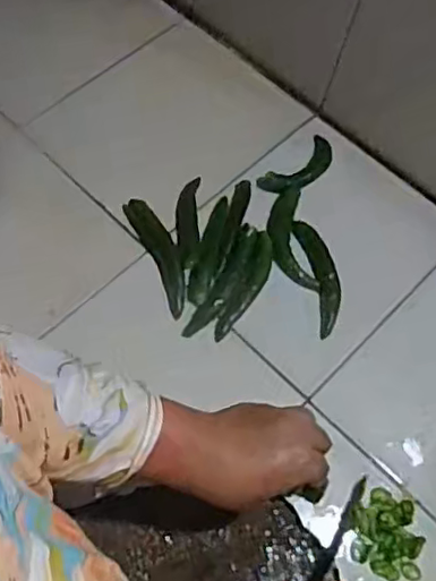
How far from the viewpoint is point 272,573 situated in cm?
54.9

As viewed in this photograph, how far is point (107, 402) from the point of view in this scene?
42.5 centimetres

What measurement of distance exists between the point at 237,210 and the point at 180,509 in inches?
11.30

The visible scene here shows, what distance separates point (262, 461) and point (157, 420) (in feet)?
0.273

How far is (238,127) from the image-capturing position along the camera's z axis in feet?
2.477

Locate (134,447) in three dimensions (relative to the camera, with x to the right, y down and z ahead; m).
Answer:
(-0.054, 0.099, 0.431)

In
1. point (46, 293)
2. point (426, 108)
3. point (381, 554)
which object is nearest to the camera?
point (381, 554)

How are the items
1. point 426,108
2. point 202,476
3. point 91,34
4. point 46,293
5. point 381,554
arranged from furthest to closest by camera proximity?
1. point 91,34
2. point 426,108
3. point 46,293
4. point 381,554
5. point 202,476

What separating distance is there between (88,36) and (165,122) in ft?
0.634

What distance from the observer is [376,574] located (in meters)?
0.548

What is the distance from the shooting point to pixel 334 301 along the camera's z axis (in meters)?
0.624

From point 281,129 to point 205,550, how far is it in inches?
17.23

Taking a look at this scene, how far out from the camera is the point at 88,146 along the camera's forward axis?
2.464 ft

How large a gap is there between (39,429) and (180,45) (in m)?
0.535

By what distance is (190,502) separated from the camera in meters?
0.559

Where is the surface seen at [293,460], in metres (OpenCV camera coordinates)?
(0.052, 0.119, 0.491)

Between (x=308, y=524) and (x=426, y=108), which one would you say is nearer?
(x=308, y=524)

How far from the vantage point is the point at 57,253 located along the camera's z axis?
2.123 ft

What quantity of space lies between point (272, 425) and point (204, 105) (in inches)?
16.28

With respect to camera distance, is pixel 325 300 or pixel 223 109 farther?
pixel 223 109

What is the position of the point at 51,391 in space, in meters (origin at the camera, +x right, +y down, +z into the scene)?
(-0.101, 0.060, 0.404)

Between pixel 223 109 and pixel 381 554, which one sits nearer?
pixel 381 554

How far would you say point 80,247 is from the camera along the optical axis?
650 mm
